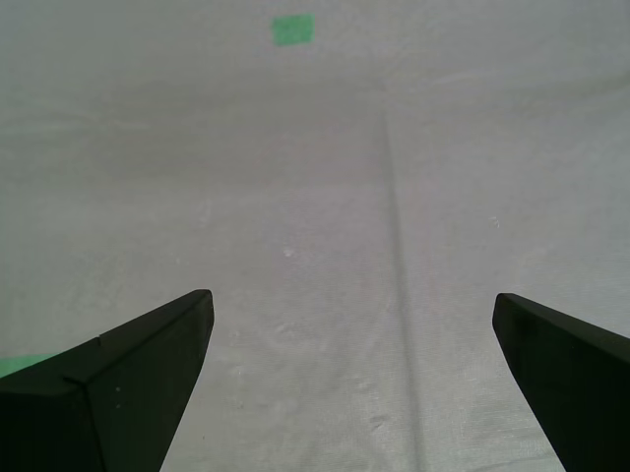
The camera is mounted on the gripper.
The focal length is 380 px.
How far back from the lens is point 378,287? 247 mm
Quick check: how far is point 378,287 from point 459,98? 139 mm
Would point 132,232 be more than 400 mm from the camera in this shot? no
